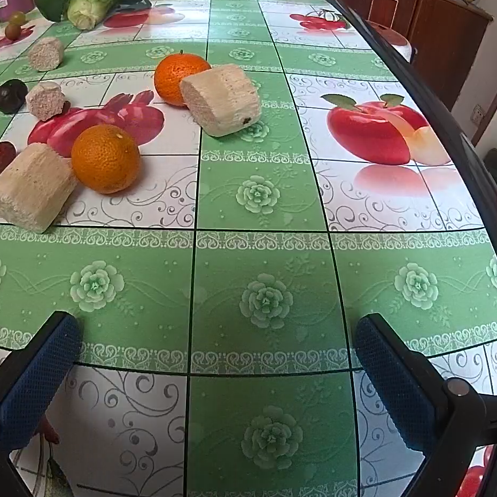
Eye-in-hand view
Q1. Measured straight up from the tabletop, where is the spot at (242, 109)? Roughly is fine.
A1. approx. 2 centimeters

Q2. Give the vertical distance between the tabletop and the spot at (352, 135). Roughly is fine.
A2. approx. 0 centimeters

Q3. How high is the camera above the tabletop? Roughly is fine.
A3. approx. 11 centimeters

